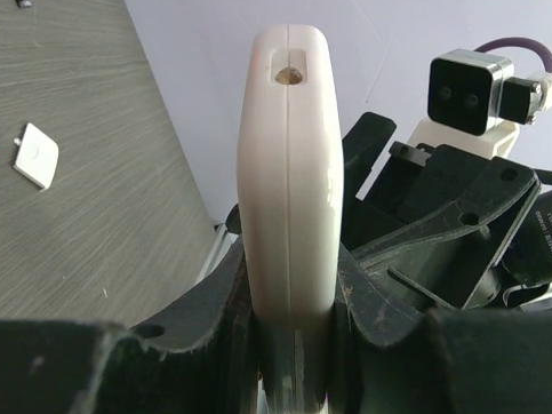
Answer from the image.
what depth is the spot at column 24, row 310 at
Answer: 0.311 m
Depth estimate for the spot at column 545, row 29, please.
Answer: 0.667 m
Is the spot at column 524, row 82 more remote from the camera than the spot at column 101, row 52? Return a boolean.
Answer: false
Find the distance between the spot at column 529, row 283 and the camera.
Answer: 0.279 m
